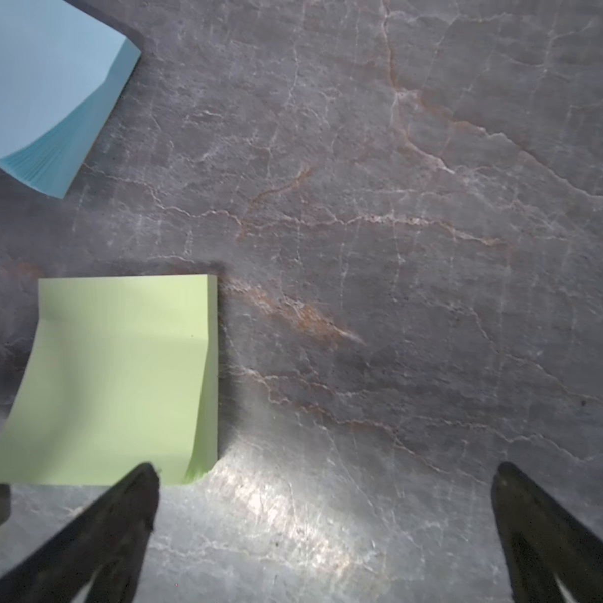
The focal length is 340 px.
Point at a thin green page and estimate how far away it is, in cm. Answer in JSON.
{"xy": [116, 403], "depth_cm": 13.9}
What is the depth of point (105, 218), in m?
0.158
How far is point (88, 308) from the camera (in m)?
0.152
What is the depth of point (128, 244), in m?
0.156
